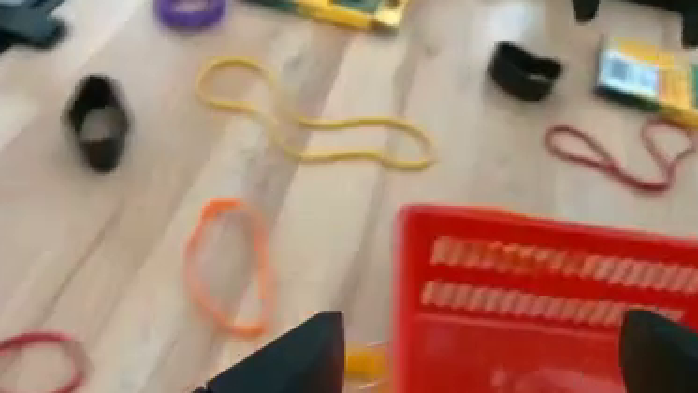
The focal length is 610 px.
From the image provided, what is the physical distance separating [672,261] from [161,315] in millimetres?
215

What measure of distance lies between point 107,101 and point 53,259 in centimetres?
9.5

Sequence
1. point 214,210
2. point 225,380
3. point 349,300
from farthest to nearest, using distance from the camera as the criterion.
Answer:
point 214,210
point 349,300
point 225,380

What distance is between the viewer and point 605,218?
0.322 m

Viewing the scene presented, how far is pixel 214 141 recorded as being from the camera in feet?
1.114

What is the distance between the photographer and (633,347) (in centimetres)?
9.4

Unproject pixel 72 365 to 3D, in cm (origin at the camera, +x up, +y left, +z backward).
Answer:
(-6.5, 10.5, -24.1)

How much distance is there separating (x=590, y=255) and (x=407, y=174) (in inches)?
4.74

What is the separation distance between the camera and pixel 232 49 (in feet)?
1.321

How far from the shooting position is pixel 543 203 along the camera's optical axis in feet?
1.072

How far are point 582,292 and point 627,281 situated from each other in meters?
0.019

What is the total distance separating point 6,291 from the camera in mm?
263

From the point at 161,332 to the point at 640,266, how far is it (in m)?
0.201

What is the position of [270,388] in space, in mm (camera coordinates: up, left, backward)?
(-23, 9, -74)

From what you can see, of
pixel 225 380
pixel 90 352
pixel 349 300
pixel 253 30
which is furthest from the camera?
pixel 253 30

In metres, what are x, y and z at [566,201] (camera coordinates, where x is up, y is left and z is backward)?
(-0.003, -0.123, -0.329)

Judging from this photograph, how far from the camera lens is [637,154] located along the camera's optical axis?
365mm

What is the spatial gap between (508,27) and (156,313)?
1.102ft

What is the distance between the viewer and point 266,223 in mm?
301

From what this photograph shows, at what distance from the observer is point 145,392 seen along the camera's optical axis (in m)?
0.236

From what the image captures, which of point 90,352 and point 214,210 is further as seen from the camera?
point 214,210

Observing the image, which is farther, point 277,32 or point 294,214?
point 277,32

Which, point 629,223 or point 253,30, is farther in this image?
point 253,30
